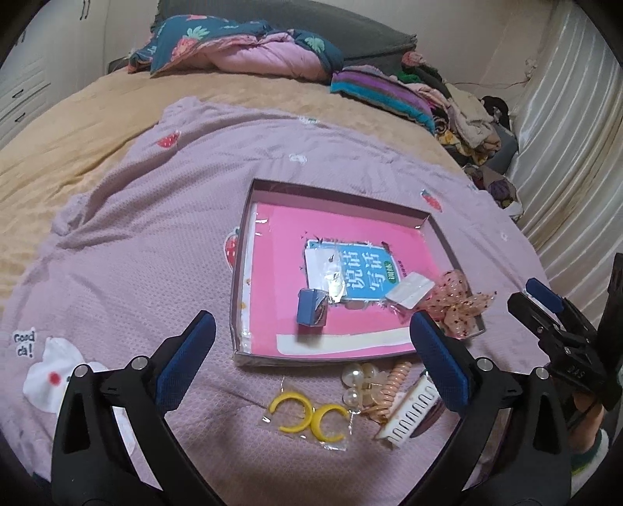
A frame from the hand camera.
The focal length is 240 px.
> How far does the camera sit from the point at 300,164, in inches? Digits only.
16.3
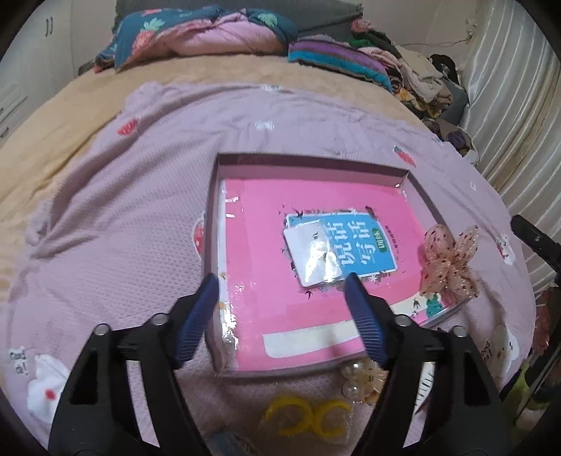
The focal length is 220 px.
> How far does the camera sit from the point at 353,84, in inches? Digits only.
31.3
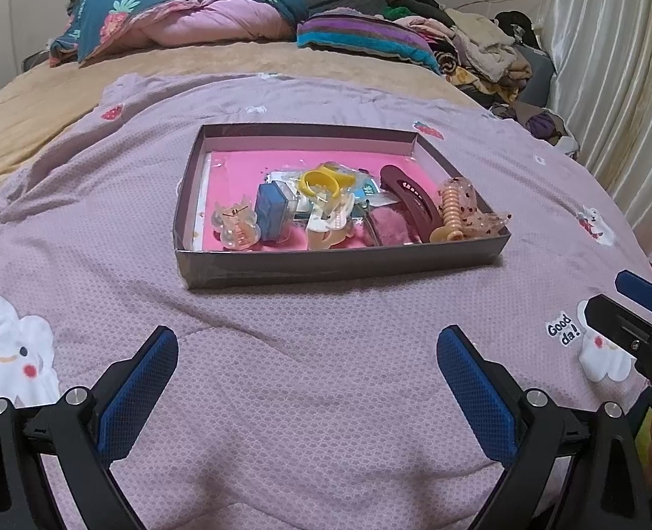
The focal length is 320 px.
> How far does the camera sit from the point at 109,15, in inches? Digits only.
27.7
